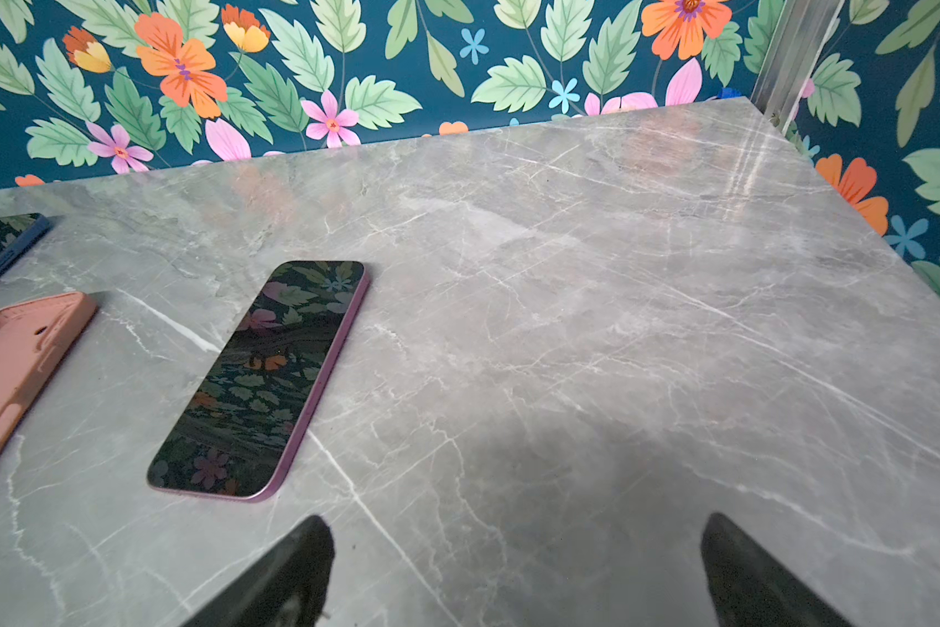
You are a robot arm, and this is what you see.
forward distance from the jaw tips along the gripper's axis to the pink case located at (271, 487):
66 millimetres
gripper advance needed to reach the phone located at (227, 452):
80 millimetres
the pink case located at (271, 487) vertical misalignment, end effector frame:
down by 61 millimetres
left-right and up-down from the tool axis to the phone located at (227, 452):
left by 143 millimetres, down by 53 millimetres
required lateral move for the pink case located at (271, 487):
left
